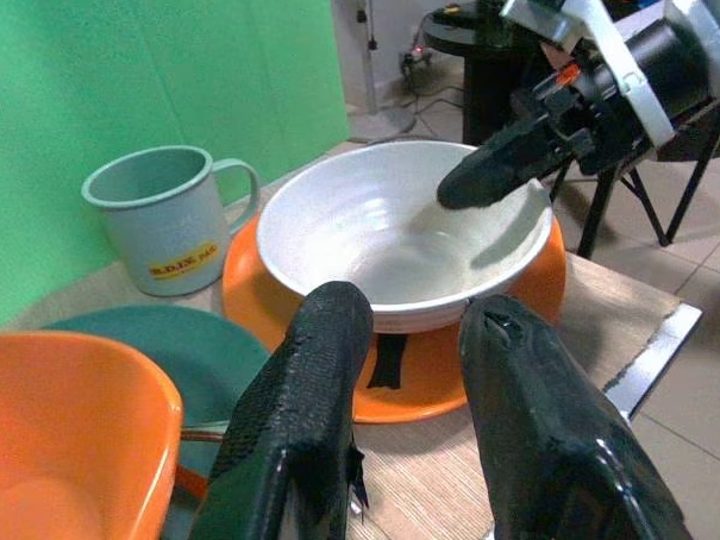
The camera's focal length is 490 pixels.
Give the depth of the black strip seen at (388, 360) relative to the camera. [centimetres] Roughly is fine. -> 26 cm
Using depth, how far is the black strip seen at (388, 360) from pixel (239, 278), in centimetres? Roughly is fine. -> 13 cm
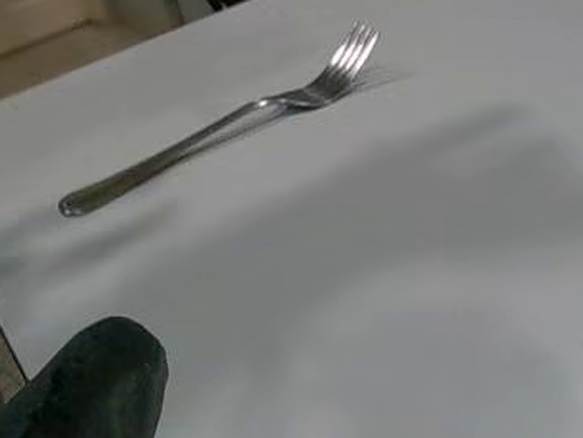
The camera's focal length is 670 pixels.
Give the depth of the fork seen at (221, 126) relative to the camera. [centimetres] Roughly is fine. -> 42 cm
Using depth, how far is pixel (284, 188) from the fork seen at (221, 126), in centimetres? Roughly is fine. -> 8 cm
